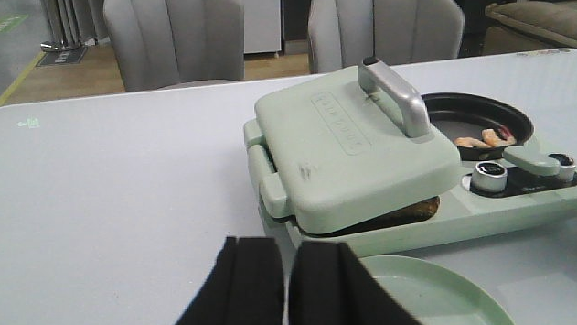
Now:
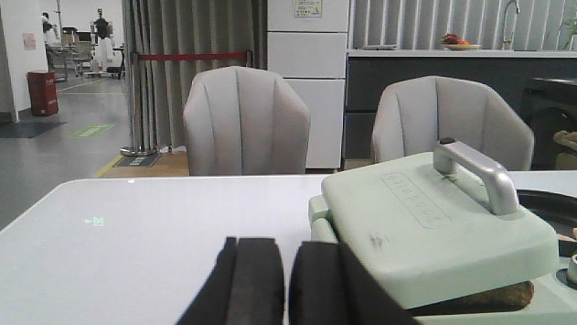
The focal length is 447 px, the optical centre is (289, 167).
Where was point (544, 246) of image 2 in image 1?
[449, 167]
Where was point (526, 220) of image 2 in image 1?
[434, 142]
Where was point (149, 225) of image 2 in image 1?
[87, 155]
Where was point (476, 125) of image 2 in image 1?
[410, 8]
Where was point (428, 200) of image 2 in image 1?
[352, 124]
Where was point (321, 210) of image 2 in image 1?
[255, 136]
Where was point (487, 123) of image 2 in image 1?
[421, 4]
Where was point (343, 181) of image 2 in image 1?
[275, 104]
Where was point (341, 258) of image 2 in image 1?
on the gripper
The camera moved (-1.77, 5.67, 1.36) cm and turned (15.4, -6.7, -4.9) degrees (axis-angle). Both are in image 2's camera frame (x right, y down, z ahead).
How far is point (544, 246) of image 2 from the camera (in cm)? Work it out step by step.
In image 1: (449, 167)
Lens distortion: small
Without the rotation = (449, 167) rotated by (-15.4, 6.7, 4.9) degrees = (513, 311)
Shift in y = 311 - 246 = 65 px
Pixels from centre = 311 - 167 = 144 px
Depth = (focal length * move down - pixels from centre * move ahead) / shift = (447 * 5.67 - 144 * 1.36) / 65 = (2534.49 - 195.84) / 65 = 2338.65 / 65 = 36.0 cm
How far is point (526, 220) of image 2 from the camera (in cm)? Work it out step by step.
In image 1: (434, 142)
Lens distortion: small
Without the rotation = (434, 142) rotated by (-15.4, 6.7, 4.9) degrees = (496, 281)
Shift in y = 281 - 220 = 61 px
Pixels from centre = 281 - 167 = 114 px
Depth = (focal length * move down - pixels from centre * move ahead) / shift = (447 * 5.67 - 114 * 1.36) / 61 = (2534.49 - 155.04) / 61 = 2379.45 / 61 = 39.0 cm
